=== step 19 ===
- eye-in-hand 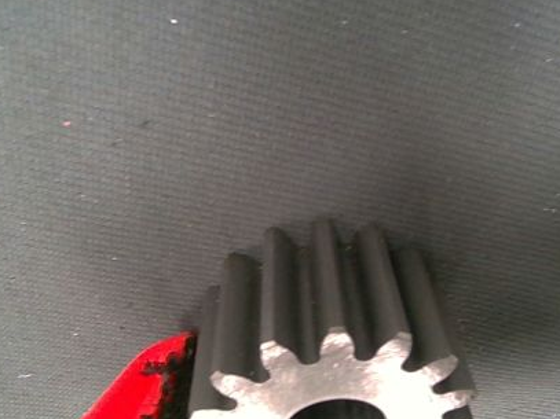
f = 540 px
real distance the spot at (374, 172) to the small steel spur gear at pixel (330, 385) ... 3.1 centimetres
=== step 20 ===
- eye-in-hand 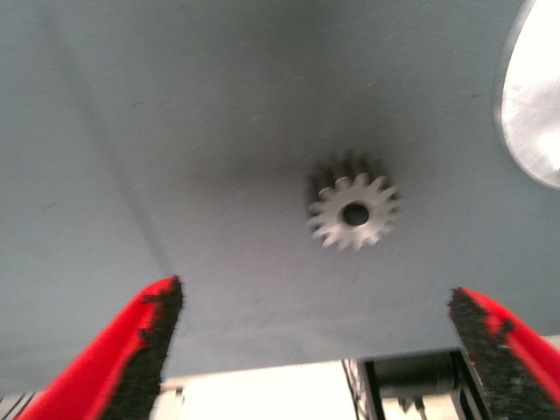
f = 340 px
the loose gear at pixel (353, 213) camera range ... 15.4 centimetres
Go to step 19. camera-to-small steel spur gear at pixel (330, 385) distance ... 6.9 centimetres
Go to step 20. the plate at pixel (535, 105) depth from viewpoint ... 14.4 centimetres
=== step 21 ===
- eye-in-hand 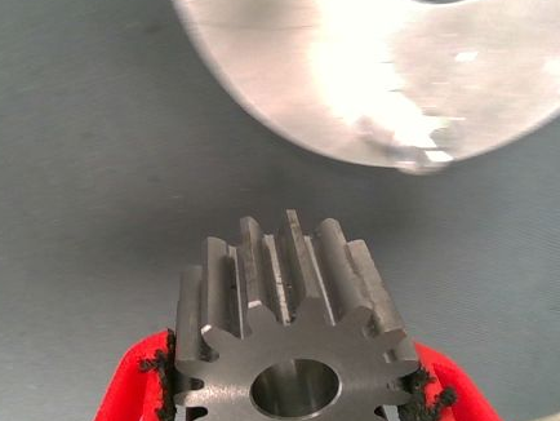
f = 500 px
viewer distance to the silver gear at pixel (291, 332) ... 7.8 centimetres
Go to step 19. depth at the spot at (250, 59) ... 6.9 centimetres
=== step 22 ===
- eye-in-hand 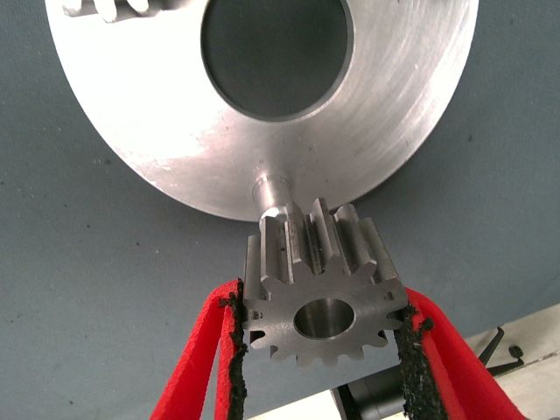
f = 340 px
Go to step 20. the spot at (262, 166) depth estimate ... 16.2 centimetres
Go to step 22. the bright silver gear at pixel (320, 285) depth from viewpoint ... 7.8 centimetres
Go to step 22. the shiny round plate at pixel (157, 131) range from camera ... 11.8 centimetres
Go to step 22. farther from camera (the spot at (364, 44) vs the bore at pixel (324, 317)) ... the spot at (364, 44)
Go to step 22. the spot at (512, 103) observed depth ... 14.2 centimetres
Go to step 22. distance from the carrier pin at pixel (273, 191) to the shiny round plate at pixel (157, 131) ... 4.6 centimetres
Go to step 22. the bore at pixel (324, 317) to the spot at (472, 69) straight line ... 11.2 centimetres
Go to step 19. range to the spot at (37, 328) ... 9.4 centimetres
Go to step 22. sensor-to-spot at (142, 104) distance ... 11.2 centimetres
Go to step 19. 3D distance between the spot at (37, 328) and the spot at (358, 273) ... 5.6 centimetres
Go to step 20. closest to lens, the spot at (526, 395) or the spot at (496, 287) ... the spot at (526, 395)
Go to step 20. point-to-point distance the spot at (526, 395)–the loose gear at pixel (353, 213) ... 9.6 centimetres
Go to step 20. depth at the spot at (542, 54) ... 13.2 centimetres
